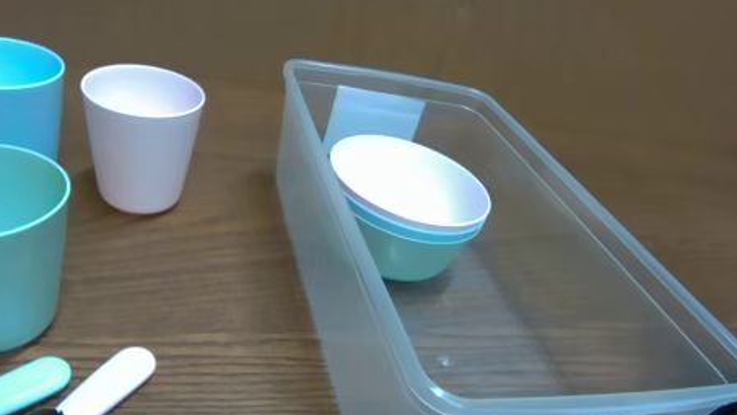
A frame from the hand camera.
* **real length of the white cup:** 10.1 cm.
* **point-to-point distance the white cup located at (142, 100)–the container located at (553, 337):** 33.1 cm.
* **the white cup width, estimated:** 6.4 cm.
